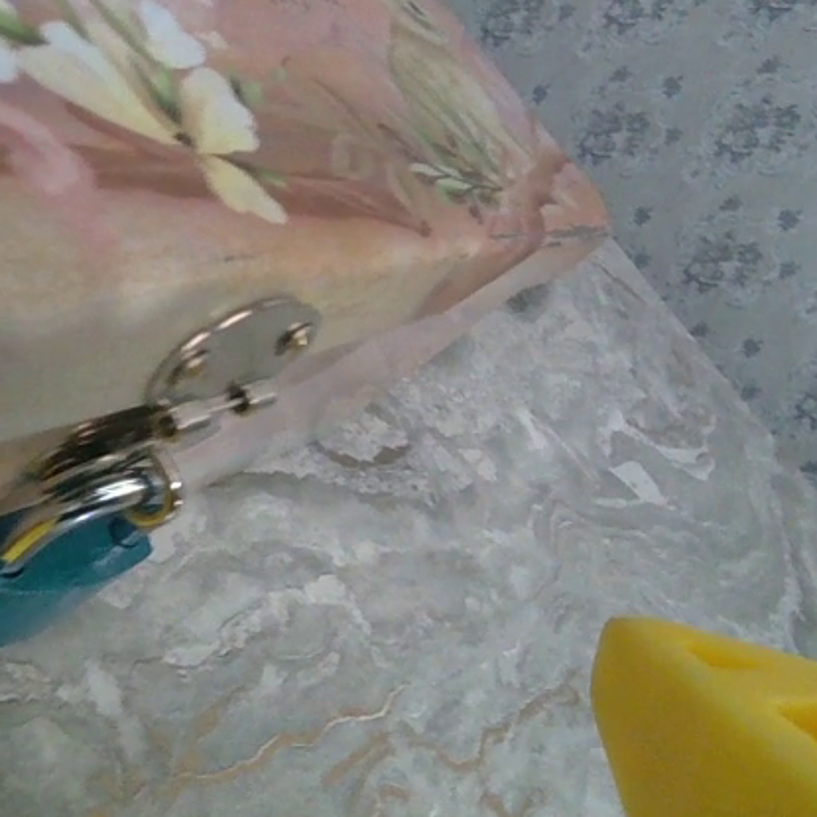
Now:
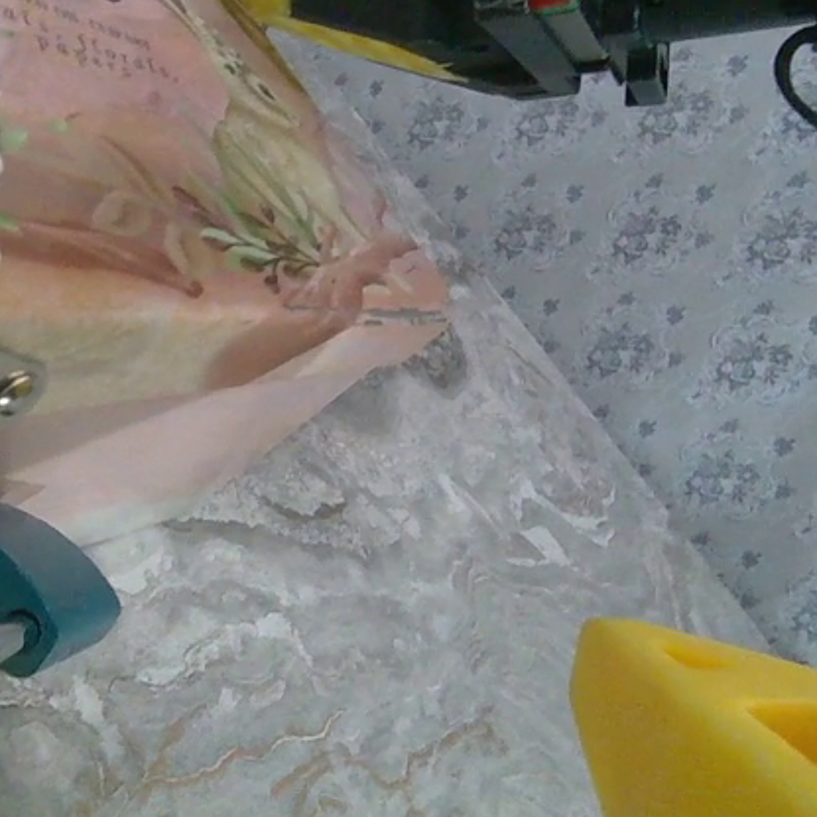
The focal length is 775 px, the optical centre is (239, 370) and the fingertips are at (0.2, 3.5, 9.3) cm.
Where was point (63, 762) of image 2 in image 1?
[74, 764]
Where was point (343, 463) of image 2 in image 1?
[407, 400]
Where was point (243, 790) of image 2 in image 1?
[288, 783]
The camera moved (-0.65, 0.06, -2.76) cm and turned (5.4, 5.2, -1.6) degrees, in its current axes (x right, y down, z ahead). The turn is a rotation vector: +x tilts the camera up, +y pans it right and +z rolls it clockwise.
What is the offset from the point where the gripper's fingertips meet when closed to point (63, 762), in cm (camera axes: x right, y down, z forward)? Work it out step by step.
Match in image 1: (74, 764)
Lens distortion: small
Without the rotation = (74, 764) rotated by (-5.4, -5.2, 1.6) degrees = (-26, 866)
Disparity in y = 866 - 762 = 104 px
Pixels from centre = 866 - 370 = 496 px
Depth = (focal length × move down - pixels from centre × move ahead) / disparity = (775 × 0.06 - 496 × (-2.76)) / 104 = (46.5 - (-1368.96)) / 104 = 1415.46 / 104 = 13.6 cm
Right of the camera = (x - centre x) × depth / focal length = (63 - 239) × 13.6 / 775 = -3.1 cm
Down from the camera = (y - centre y) × depth / focal length = (762 - 370) × 13.6 / 775 = 6.9 cm
Offset = (right, down, depth) - fingertips = (-3.1, 6.9, 13.6) - (0.2, 3.5, 9.3) = (-3.3, 3.4, 4.3) cm
If I closed now, would that point be between the fingertips? no
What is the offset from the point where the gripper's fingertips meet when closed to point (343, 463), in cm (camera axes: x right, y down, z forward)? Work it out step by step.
Match in image 1: (407, 400)
Lens distortion: small
Without the rotation = (407, 400) rotated by (-5.4, -5.2, 1.6) degrees = (334, 476)
Disparity in y = 476 - 463 = 13 px
Pixels from centre = 476 - 370 = 106 px
Depth = (focal length × move down - pixels from centre × move ahead) / disparity = (775 × 0.06 - 106 × (-2.76)) / 13 = (46.5 - (-292.56)) / 13 = 339.06 / 13 = 26.1 cm
Right of the camera = (x - centre x) × depth / focal length = (343 - 239) × 26.1 / 775 = 3.5 cm
Down from the camera = (y - centre y) × depth / focal length = (463 - 370) × 26.1 / 775 = 3.1 cm
Offset = (right, down, depth) - fingertips = (3.5, 3.1, 26.1) - (0.2, 3.5, 9.3) = (3.3, -0.4, 16.8) cm
If I closed now, would that point be between the fingertips? no
